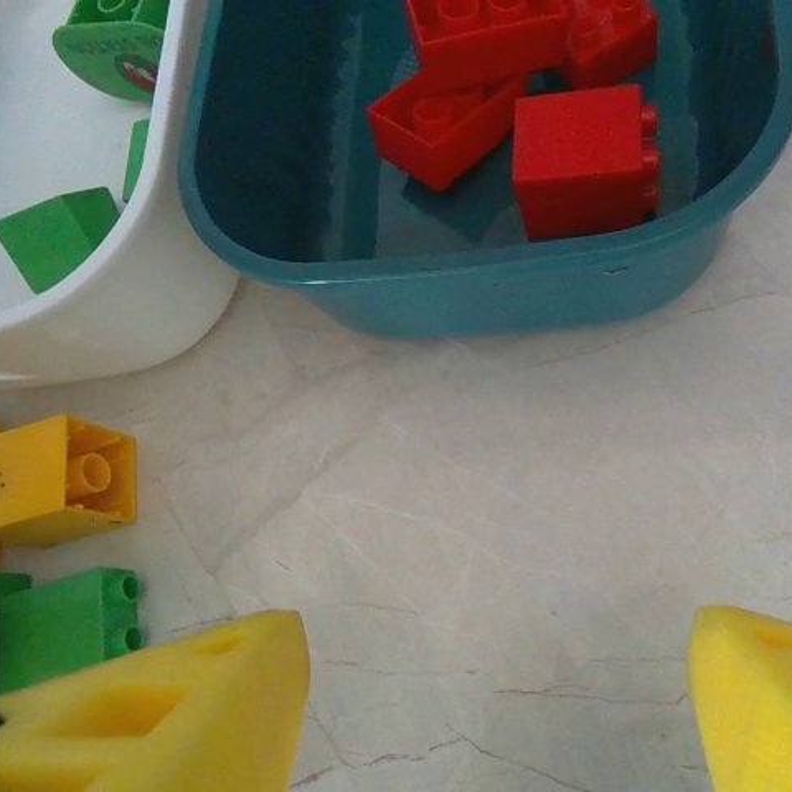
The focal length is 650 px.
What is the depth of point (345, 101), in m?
0.26
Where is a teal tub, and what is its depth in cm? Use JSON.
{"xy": [289, 193], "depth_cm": 22.3}
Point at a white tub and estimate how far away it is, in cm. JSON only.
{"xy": [48, 136], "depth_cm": 29.1}
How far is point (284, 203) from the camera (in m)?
0.22
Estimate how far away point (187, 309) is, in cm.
21.7
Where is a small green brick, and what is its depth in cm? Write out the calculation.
Pixel: (51, 235)
Edges: (14, 260), (111, 195)
Span in pixels = sqrt((111 - 14)^2 + (260 - 195)^2) = 117 px
Actual span ≈ 4.3 cm
Depth = focal length * actual span / span in pixels = 650 * 4.3 / 117 = 23.9 cm
